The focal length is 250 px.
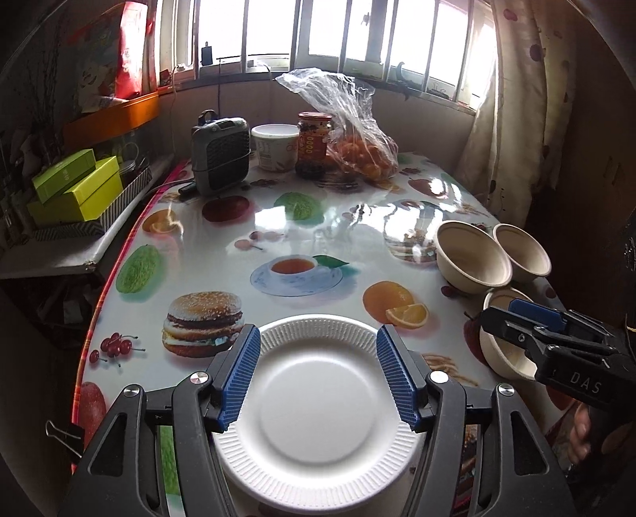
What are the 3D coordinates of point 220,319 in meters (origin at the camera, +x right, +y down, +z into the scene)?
(-0.102, 0.056, 0.243)

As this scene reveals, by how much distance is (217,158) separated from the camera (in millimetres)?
361

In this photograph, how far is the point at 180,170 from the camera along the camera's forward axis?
1.668ft

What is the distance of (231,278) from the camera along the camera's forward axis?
0.283 m

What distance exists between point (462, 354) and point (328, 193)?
34.8 cm

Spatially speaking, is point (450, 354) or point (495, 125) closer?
point (450, 354)

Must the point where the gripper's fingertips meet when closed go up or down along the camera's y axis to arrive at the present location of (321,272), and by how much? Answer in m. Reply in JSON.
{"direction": "up", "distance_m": 0.028}

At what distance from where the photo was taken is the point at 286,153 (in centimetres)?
47.2

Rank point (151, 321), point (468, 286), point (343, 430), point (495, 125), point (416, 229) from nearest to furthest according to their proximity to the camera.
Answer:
1. point (343, 430)
2. point (151, 321)
3. point (468, 286)
4. point (416, 229)
5. point (495, 125)

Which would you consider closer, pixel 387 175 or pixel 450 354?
pixel 450 354

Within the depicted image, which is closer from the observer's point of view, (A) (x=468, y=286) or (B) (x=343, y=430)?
(B) (x=343, y=430)

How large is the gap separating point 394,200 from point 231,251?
1.045 ft

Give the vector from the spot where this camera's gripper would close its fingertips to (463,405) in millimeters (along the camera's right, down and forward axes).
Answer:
(47, 9, -73)

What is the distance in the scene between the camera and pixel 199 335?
22.7cm

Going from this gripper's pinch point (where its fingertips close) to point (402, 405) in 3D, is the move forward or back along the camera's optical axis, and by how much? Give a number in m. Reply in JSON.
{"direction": "back", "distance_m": 0.056}

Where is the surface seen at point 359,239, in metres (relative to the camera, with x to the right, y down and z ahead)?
(0.062, -0.040, 0.352)

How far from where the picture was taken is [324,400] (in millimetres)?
193

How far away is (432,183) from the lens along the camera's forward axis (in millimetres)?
533

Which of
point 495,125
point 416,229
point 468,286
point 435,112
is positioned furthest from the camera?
point 435,112

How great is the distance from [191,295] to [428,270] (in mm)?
311

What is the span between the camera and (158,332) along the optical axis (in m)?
0.220

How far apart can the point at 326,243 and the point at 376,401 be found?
8.56 inches

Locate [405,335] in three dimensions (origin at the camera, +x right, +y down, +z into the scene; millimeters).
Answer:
(96, 74, 244)

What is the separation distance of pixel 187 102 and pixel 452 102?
2.818 ft

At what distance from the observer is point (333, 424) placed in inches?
6.99

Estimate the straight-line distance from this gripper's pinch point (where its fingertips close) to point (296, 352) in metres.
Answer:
0.101
